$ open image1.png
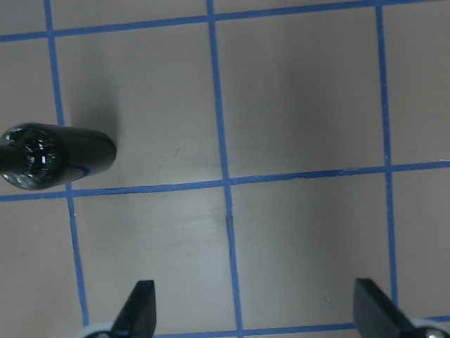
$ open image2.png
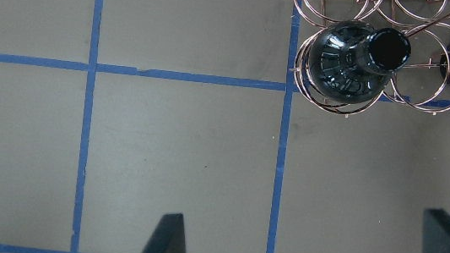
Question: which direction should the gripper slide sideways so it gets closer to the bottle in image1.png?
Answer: left

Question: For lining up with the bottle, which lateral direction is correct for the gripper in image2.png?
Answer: right

